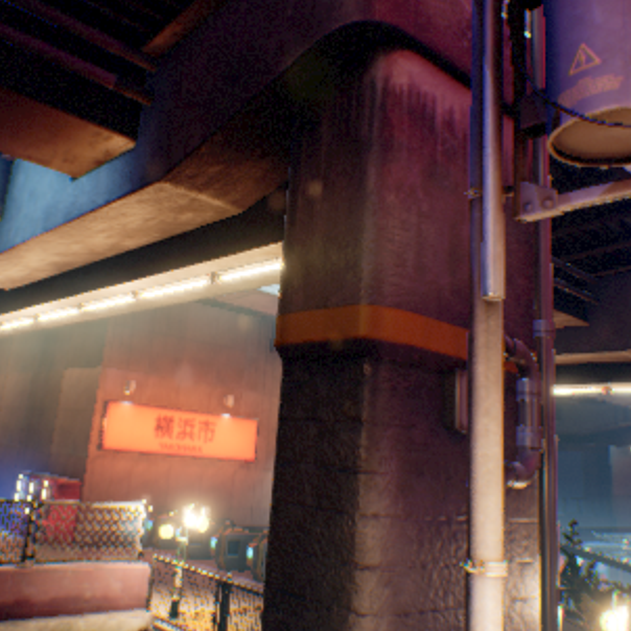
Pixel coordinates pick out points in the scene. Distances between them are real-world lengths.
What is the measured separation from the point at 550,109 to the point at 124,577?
43.7ft

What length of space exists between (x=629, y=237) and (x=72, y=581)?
14595mm

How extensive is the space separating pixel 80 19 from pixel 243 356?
19.1 metres

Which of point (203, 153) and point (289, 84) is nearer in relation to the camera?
point (289, 84)

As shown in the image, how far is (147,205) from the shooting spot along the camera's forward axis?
9563 mm

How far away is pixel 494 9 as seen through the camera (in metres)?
4.54

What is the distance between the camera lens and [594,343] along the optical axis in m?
18.7

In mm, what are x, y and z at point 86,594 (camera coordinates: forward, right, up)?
(13529, -4650, -5576)

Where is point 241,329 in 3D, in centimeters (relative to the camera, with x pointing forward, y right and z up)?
(2712, -310, -49)

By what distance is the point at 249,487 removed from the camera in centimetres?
2672

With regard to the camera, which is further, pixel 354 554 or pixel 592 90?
pixel 354 554

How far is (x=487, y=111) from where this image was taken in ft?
14.4

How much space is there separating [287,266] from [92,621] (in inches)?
382

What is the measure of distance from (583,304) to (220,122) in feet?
46.4

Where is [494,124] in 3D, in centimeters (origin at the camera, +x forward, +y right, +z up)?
(437, 114, 125)

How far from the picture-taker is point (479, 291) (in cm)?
434

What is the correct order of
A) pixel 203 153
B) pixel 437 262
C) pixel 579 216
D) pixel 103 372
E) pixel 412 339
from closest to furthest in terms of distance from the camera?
1. pixel 412 339
2. pixel 437 262
3. pixel 203 153
4. pixel 579 216
5. pixel 103 372

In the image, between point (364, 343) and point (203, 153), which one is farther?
point (203, 153)

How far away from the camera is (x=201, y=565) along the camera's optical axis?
2065 centimetres

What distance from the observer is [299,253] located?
7.14 m

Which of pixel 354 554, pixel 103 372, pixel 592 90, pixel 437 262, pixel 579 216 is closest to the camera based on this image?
pixel 592 90

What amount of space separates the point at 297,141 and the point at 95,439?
57.4 ft

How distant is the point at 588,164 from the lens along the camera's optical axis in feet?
14.2
